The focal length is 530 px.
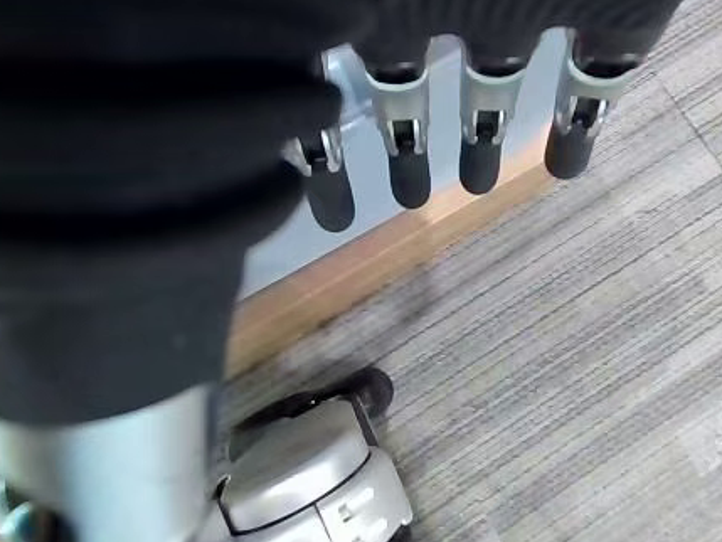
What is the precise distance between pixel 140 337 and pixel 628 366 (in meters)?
0.601

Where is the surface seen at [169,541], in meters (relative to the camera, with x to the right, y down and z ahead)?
(-0.052, 0.074, 0.154)

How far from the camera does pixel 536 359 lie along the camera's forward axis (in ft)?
1.905

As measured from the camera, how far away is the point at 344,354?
0.601 metres

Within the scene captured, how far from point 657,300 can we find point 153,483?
1.937 ft

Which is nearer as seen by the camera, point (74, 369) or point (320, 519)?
point (74, 369)

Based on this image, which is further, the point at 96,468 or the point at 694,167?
the point at 694,167

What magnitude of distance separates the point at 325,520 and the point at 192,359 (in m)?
0.210

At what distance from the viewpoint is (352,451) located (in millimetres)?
275

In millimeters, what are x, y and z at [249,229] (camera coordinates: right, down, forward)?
(-14, -5, 70)

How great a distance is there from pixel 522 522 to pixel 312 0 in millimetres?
610

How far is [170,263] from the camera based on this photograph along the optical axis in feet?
0.209

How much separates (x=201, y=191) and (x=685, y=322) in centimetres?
63.5

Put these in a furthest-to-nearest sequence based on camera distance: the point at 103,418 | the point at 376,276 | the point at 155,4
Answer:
the point at 376,276
the point at 103,418
the point at 155,4

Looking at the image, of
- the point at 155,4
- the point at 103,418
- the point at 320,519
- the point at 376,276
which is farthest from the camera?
the point at 376,276

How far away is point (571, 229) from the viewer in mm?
594

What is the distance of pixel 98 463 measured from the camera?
100mm

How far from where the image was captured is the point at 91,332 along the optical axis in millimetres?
67

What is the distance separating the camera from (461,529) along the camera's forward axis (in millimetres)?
568

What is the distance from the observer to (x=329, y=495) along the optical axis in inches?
10.61

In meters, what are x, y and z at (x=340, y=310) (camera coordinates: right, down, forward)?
(-0.022, 0.045, 0.600)

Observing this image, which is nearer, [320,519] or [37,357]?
[37,357]

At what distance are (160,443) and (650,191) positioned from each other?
0.621 meters
